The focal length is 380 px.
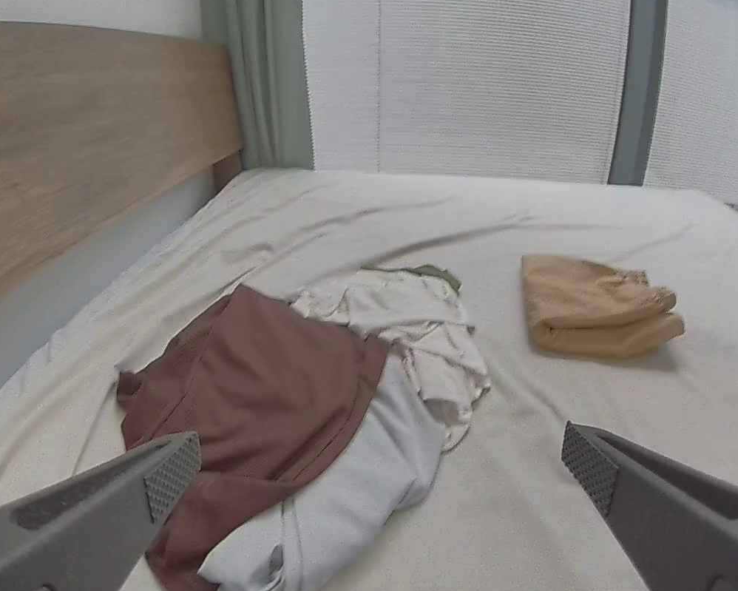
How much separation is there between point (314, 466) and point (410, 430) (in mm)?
111

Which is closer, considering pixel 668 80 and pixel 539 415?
pixel 539 415

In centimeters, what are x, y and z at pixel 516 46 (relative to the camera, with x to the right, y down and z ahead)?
(57.2, -93.9, 122.0)

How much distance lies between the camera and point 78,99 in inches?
21.14

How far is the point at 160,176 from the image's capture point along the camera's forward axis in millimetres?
829

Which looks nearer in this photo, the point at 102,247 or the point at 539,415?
the point at 539,415

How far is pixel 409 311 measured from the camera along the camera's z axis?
1.729ft

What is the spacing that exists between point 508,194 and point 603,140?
2.197ft

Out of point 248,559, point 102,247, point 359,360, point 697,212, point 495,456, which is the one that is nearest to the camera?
point 248,559

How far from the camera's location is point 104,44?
0.57 meters

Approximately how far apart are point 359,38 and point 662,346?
1.36 m

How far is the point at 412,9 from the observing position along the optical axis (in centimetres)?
116.7

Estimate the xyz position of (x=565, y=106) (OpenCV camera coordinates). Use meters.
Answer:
(0.804, -0.751, 1.326)

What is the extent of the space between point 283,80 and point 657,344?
1.30 metres

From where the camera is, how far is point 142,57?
0.70 m

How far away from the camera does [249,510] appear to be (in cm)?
28.6

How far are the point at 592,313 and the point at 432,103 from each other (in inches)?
44.39

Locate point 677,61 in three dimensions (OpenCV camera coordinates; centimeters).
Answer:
(125.8, -90.3, 109.1)

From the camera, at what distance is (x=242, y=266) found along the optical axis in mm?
717

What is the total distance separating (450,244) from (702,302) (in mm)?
539

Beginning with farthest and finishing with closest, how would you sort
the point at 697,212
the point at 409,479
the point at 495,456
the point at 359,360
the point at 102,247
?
the point at 697,212 → the point at 102,247 → the point at 359,360 → the point at 495,456 → the point at 409,479

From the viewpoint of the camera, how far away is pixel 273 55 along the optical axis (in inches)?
44.48

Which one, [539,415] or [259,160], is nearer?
[539,415]
